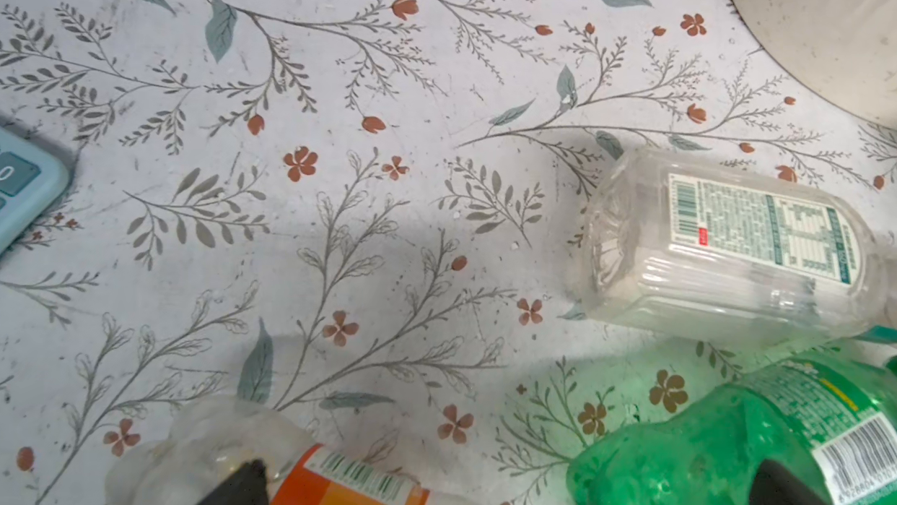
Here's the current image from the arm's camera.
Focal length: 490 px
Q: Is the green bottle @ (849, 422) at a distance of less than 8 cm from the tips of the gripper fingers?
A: Nope
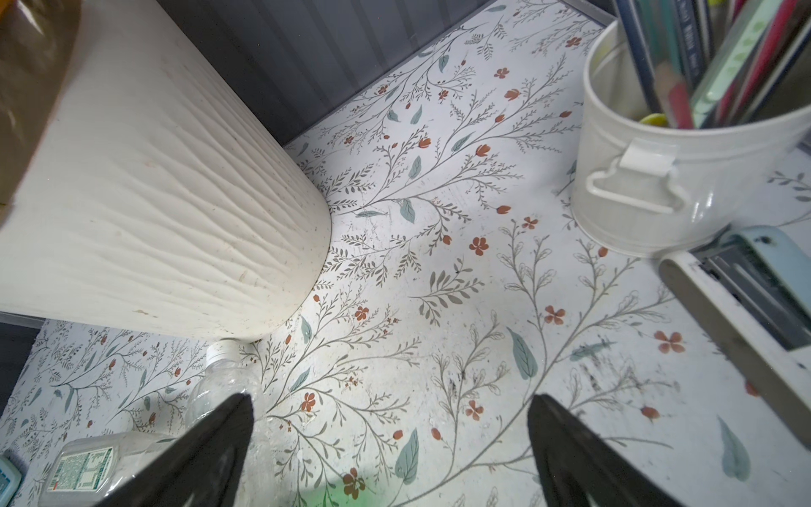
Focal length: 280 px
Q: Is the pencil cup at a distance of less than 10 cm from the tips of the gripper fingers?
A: Nope
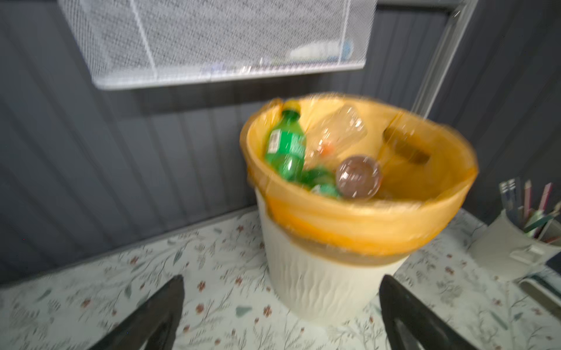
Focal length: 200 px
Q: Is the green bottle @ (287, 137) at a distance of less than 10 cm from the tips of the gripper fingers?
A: Nope
